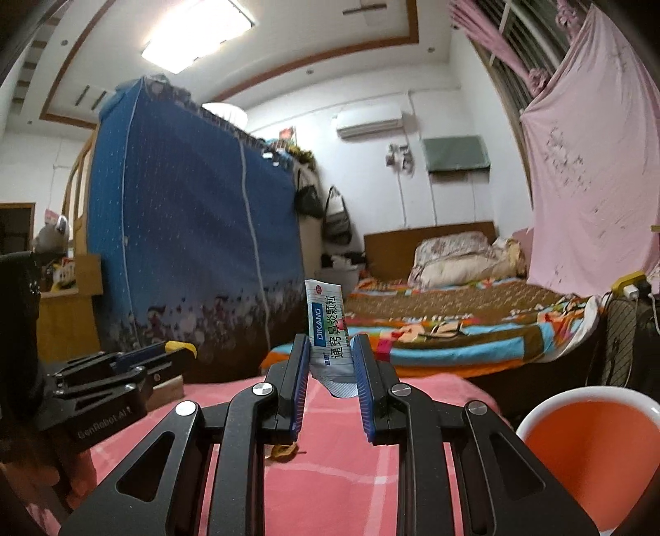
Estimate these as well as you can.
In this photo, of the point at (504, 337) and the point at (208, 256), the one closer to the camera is the point at (504, 337).
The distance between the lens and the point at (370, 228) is 8.6 feet.
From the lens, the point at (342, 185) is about 8.8 feet away.
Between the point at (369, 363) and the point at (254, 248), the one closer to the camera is the point at (369, 363).
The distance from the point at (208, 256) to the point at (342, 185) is 6.6 feet.
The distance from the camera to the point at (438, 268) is 6.2 feet.
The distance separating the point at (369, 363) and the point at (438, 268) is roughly 6.6 feet.
